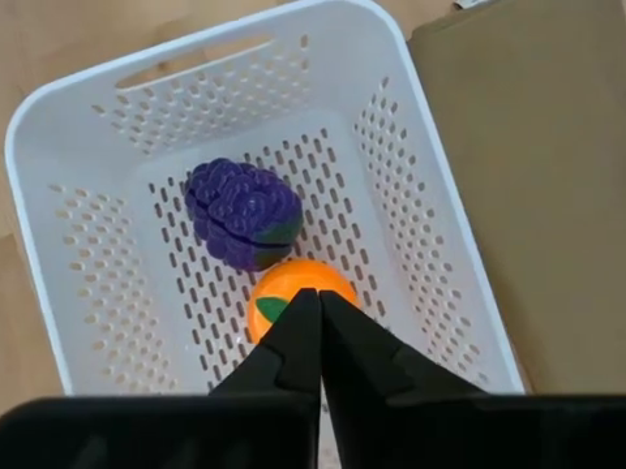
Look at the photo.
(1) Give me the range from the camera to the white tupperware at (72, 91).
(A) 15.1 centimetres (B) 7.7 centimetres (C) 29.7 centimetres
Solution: (A)
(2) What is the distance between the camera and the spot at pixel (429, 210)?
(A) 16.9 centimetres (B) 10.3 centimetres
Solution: (A)
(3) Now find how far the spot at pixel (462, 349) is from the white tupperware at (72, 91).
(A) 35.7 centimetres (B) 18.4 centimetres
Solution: (B)
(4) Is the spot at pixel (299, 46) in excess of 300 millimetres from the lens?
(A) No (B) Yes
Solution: (A)
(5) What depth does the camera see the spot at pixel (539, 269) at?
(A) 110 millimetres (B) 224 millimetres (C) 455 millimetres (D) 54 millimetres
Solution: (B)
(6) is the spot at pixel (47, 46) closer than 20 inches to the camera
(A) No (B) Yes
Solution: (B)
